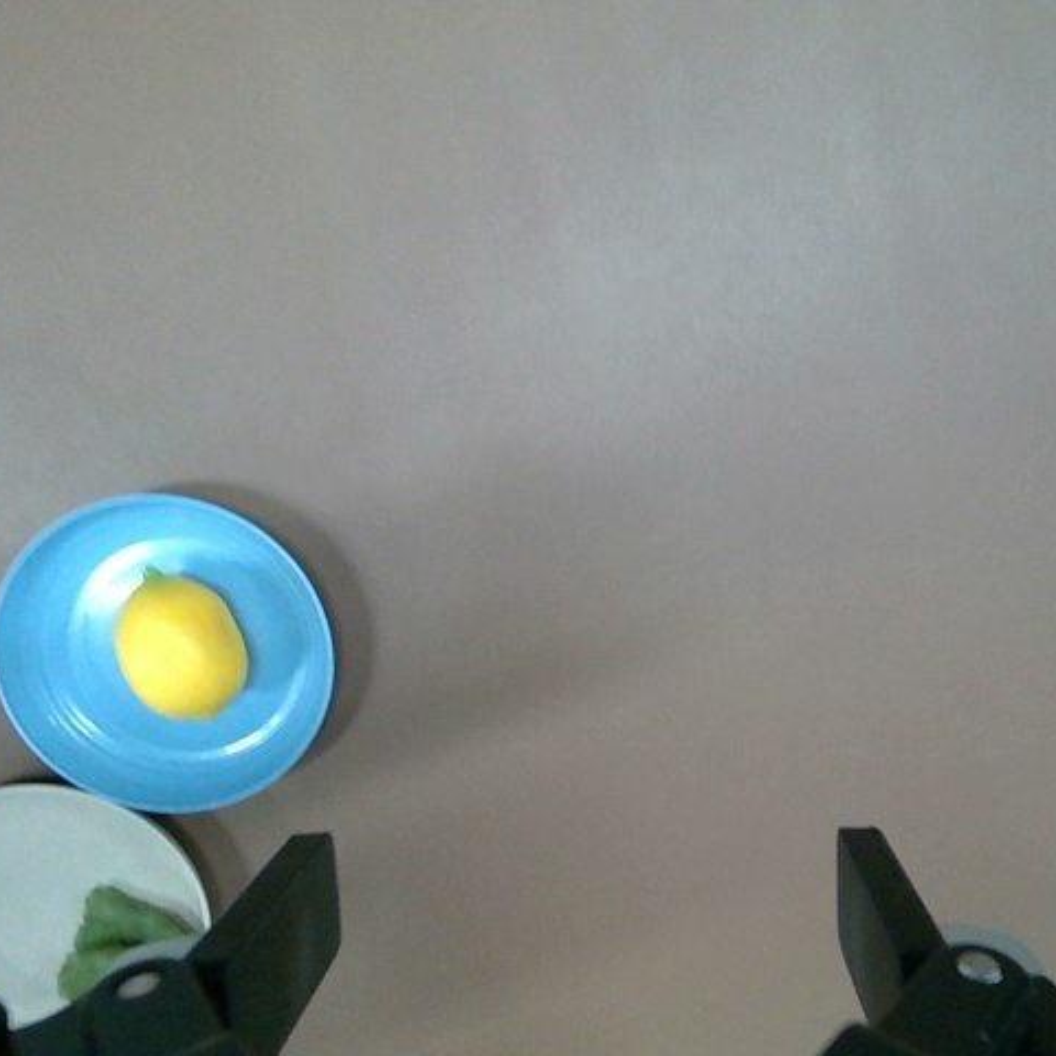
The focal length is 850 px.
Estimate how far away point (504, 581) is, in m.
0.540
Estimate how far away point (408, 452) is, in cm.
52.2
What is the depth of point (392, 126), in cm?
48.9
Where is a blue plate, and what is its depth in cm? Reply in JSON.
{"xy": [75, 713], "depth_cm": 52.4}
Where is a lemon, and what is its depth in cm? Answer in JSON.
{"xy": [183, 654], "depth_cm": 47.0}
